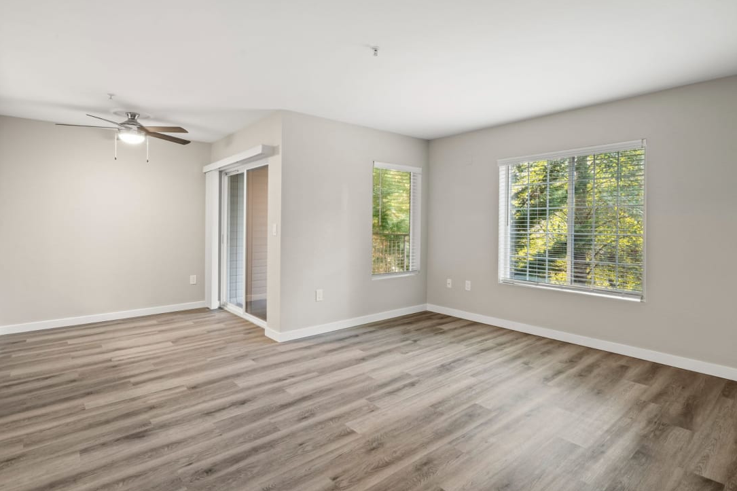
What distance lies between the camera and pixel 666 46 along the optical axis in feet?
8.49

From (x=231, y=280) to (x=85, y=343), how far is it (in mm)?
1898

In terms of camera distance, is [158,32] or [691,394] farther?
[691,394]

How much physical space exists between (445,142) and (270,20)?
347 centimetres

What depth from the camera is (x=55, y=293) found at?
183 inches

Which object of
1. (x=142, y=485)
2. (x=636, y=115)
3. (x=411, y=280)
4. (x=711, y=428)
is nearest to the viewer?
(x=142, y=485)

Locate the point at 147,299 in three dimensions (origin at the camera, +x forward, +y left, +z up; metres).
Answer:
(5.29, 3.03, -0.74)

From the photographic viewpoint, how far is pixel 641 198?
3571 millimetres

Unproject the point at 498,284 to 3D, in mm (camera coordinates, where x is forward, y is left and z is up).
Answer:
(4761, -1625, -490)

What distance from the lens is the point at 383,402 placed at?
278 centimetres

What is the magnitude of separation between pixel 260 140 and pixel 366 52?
2.16 meters

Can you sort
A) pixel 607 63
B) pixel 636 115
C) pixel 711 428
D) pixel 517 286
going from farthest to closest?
pixel 517 286
pixel 636 115
pixel 607 63
pixel 711 428

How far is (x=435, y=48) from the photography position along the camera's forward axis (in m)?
2.67

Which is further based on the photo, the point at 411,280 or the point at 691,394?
the point at 411,280

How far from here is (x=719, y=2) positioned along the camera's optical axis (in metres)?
2.07

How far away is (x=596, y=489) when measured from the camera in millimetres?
1880

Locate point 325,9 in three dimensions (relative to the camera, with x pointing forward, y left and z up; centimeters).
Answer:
(219, 25, 138)

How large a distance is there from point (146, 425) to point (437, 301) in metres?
3.92

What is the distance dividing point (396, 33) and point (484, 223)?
294 cm

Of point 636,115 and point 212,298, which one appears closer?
point 636,115

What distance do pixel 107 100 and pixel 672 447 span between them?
5313 mm

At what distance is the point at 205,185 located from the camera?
5.71m

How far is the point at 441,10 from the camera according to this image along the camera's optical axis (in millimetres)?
2200
